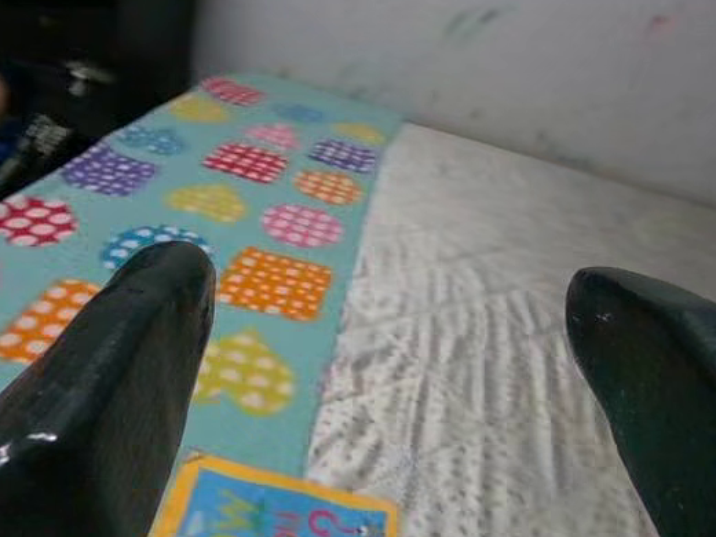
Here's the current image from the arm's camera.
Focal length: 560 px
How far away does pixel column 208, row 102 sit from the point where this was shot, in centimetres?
119.2cm
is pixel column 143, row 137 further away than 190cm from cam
No
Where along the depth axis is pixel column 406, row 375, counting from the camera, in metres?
0.631m
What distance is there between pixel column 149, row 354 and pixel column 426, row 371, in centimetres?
59.1cm
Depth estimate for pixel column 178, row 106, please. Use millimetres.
1126mm
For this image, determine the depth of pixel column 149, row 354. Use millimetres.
71mm
